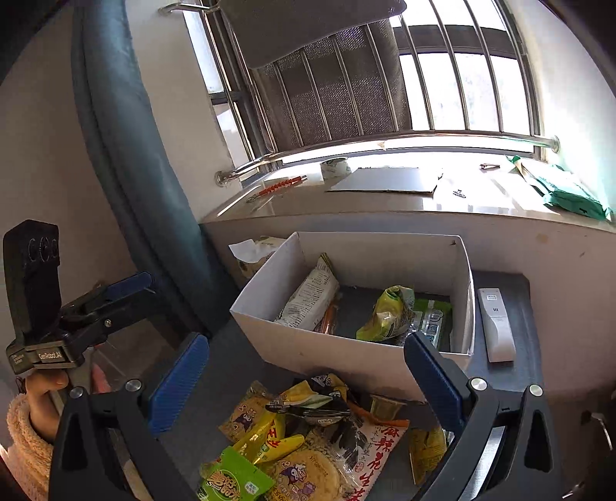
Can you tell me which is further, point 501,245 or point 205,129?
point 205,129

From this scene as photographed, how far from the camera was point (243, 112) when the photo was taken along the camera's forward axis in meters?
0.902

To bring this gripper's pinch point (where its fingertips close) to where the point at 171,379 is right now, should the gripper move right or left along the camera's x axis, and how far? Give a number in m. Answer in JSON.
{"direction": "left", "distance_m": 0.050}

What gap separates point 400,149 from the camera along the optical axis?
77.5 cm

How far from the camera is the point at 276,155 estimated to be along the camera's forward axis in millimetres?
938

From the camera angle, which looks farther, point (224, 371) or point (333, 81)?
point (333, 81)

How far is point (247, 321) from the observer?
0.942ft

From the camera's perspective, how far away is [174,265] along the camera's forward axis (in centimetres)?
65.6

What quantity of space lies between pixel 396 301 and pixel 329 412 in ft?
0.552

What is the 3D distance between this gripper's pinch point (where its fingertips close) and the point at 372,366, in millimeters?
131

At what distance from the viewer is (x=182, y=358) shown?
0.267 ft

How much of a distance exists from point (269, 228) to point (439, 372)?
53.7 centimetres

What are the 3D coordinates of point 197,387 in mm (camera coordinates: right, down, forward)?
(-182, 208, 341)

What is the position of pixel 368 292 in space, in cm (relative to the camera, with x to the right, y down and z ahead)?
(11.8, 4.7, 41.6)

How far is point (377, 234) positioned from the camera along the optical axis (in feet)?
1.167

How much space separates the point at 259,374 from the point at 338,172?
601 mm

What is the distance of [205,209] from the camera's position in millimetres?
785

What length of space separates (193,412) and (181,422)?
3.1cm

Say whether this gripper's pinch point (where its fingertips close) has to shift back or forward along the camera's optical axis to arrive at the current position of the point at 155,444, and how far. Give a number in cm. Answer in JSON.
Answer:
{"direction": "back", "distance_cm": 9.0}

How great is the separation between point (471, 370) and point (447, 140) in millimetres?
817

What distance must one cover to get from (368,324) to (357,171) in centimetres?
52.4

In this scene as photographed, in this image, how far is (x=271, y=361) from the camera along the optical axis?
0.344m

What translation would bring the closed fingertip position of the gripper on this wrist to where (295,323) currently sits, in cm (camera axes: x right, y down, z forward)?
(-1.3, 4.4, 20.1)

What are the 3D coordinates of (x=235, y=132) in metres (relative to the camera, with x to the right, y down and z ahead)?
(-0.299, -0.587, 0.893)

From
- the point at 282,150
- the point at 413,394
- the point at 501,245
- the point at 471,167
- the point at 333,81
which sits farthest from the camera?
the point at 282,150

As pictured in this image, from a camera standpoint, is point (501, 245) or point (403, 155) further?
point (403, 155)

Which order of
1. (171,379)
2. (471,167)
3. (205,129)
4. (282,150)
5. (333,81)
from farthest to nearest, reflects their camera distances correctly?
(282,150) > (205,129) > (333,81) > (471,167) > (171,379)
